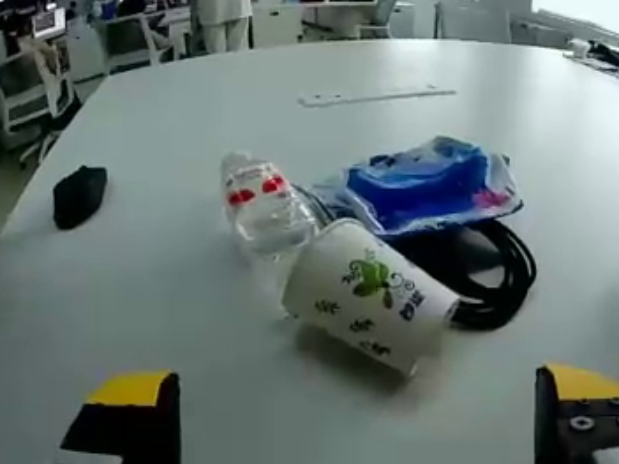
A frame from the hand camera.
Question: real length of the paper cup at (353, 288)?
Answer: 8.5 cm.

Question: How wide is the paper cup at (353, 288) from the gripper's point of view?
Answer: 5.6 cm.

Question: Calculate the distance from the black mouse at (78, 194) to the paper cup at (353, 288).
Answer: 31.9 cm.

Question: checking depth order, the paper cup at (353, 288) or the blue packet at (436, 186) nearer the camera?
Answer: The paper cup.

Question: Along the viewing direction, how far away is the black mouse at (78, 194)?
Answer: 30.8 cm.

